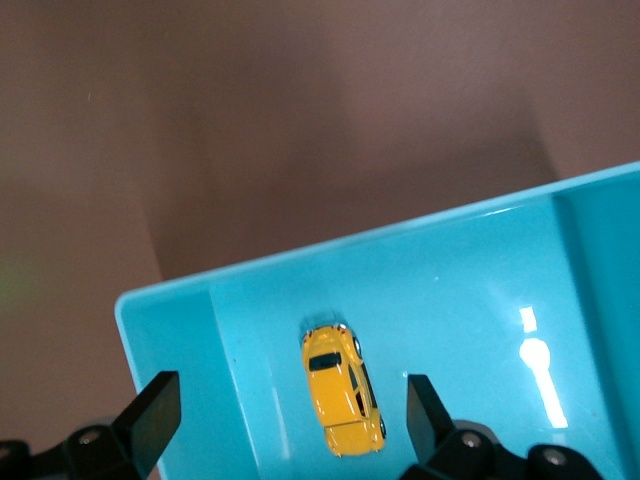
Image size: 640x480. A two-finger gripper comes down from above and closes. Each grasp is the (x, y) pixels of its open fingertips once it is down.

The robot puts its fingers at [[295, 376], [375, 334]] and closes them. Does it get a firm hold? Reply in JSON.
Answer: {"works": true}

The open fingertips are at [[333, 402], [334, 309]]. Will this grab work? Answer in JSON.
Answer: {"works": false, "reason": "finger_hits_object"}

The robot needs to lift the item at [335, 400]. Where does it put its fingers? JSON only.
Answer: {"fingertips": [[306, 391], [380, 379]]}

